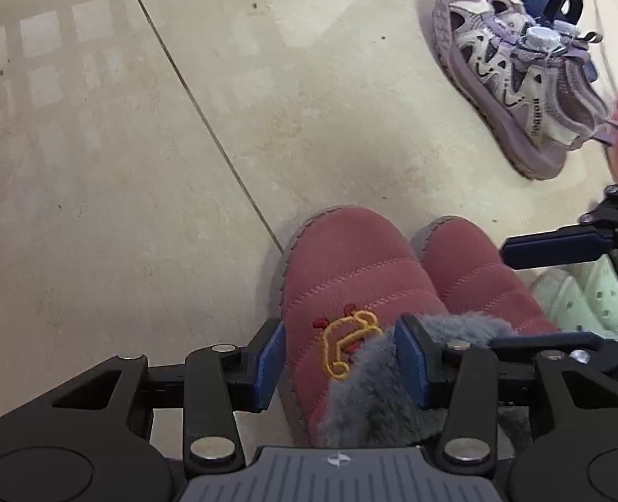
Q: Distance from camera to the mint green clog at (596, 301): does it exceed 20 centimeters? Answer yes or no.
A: yes
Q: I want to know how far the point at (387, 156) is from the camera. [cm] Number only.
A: 27.8
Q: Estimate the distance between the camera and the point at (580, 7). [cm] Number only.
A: 44.1
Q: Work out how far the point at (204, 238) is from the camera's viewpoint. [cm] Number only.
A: 21.3
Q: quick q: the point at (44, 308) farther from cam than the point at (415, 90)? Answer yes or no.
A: no
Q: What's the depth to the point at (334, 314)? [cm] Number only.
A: 18.5
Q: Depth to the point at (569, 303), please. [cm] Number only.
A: 28.4
